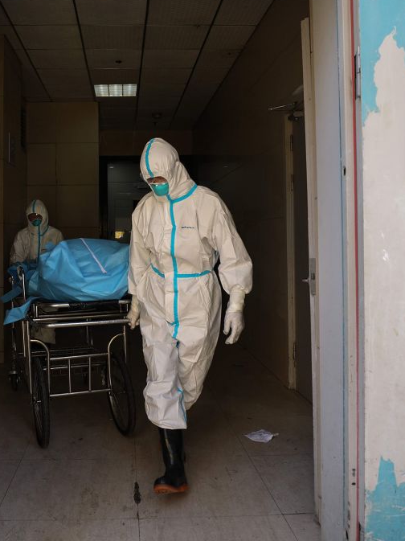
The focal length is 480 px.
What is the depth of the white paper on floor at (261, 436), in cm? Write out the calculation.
Endpoints: (245, 436), (277, 436)
Actual size ≈ 18.8 cm
Size in the image = 277 - 245 = 32 px
Depth = focal length × actual size / size in the image = 480 × 18.8 / 32 = 282.0 cm
